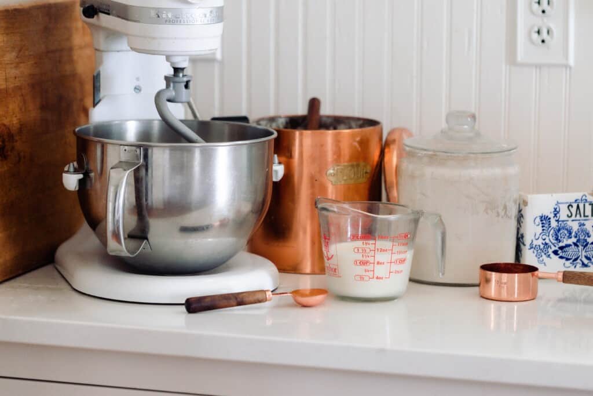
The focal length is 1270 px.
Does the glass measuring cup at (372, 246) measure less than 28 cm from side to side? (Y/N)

Y

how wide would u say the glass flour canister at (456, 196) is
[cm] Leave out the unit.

15.8

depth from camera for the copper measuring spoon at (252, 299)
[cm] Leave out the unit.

145.2

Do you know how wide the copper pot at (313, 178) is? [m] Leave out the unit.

0.185

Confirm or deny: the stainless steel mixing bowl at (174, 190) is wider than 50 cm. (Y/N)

N

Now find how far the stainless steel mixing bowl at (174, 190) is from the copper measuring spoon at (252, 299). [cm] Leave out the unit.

15.4

